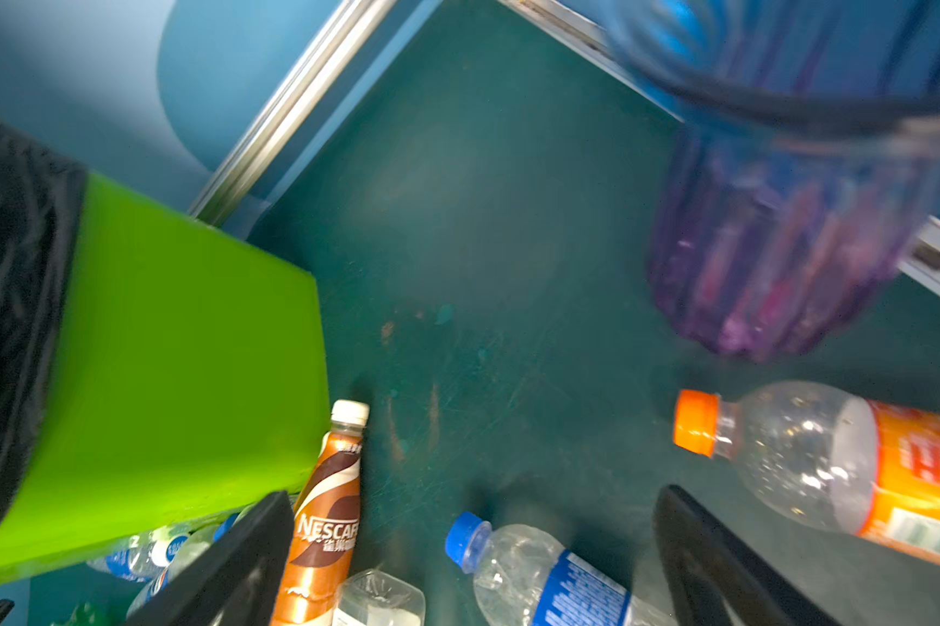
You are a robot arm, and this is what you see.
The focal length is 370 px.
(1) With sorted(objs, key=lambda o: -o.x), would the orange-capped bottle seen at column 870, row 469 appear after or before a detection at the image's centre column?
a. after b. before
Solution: b
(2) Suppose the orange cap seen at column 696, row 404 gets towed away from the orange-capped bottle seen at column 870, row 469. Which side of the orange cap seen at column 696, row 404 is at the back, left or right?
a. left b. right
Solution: b
